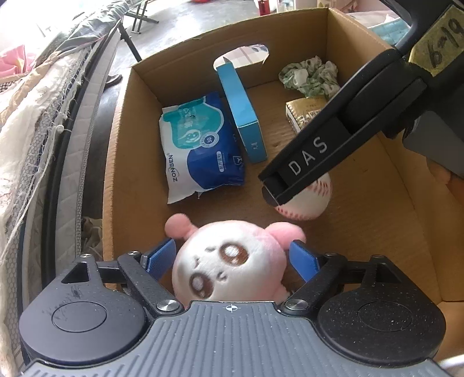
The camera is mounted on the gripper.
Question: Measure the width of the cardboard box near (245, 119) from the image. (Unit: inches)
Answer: 0.8 in

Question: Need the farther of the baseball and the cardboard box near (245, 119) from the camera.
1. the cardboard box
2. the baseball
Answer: 1

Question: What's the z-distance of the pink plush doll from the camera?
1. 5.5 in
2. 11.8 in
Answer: 1

